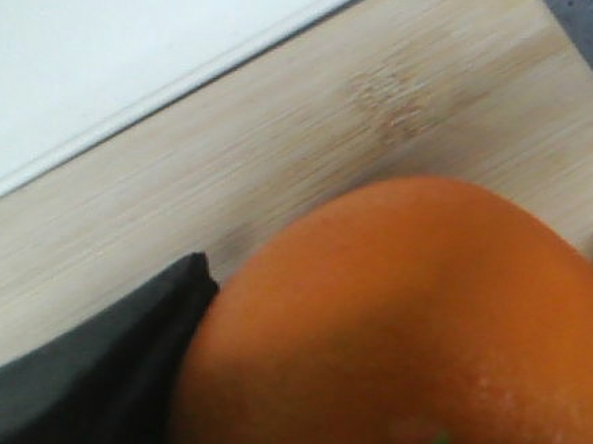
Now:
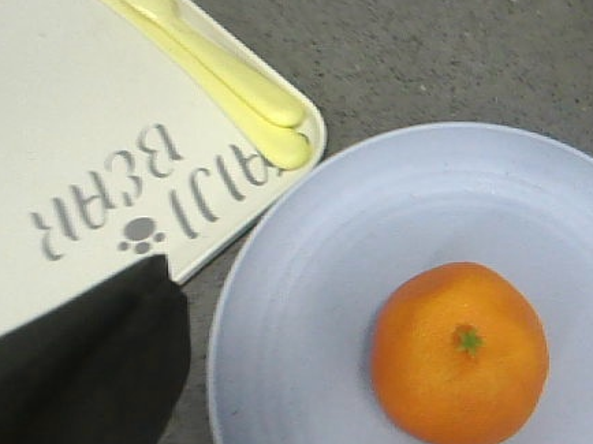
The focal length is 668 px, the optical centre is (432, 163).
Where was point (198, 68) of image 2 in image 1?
out of view
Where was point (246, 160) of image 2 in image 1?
out of view
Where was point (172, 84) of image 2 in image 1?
out of view
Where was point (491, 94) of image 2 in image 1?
out of view
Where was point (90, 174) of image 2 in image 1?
out of view
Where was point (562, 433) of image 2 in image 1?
out of view
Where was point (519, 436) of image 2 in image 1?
out of view
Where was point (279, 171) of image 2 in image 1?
out of view
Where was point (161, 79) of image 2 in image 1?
out of view
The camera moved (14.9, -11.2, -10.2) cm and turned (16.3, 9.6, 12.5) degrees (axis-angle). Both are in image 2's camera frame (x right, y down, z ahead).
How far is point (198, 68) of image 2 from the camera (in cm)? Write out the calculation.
In image 1: out of view, so can't triangulate
Estimated depth ~ 37.5 cm
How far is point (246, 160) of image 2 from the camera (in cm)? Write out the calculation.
In image 1: out of view, so can't triangulate
Estimated depth ~ 35.4 cm
